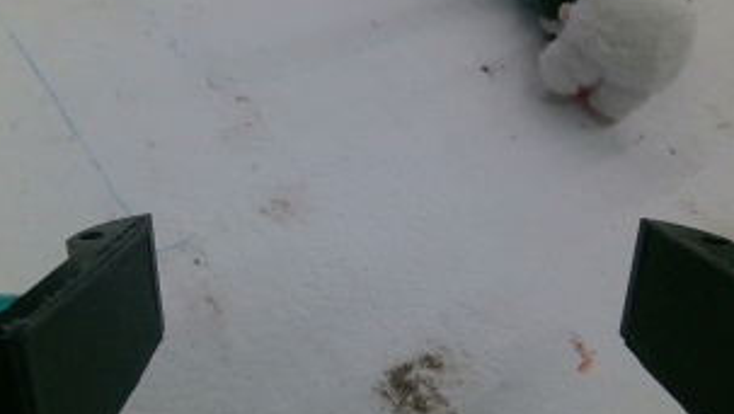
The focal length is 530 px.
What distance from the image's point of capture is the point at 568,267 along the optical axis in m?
0.19

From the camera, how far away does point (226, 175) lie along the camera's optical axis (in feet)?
0.60

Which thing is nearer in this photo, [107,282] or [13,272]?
[107,282]

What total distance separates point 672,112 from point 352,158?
16.3 centimetres

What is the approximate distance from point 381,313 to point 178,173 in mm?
85

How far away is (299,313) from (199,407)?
0.04 m

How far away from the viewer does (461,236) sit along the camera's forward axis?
0.615ft

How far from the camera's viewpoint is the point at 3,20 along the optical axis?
0.696 ft

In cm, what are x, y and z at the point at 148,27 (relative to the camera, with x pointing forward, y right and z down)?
(22.6, -9.6, -7.9)

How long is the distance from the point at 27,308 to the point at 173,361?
0.09 meters

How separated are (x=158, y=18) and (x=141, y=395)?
0.17 meters

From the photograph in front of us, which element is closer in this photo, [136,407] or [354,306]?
[136,407]

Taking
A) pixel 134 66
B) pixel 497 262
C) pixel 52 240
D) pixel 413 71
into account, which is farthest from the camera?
pixel 413 71

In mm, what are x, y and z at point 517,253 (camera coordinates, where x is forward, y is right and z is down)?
(188, 52, 16)

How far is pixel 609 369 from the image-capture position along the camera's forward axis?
0.17 meters

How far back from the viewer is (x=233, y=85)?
213mm

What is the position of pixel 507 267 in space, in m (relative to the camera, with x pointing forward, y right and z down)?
(0.183, 0.048, 0.021)

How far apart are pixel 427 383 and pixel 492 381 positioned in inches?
0.80

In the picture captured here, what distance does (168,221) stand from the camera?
0.17 meters

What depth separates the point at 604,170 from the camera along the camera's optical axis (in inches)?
8.75

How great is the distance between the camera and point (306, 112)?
0.692 feet

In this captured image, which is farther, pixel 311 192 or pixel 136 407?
pixel 311 192

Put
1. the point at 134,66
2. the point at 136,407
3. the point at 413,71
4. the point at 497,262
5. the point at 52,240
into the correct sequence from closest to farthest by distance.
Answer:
1. the point at 136,407
2. the point at 52,240
3. the point at 497,262
4. the point at 134,66
5. the point at 413,71
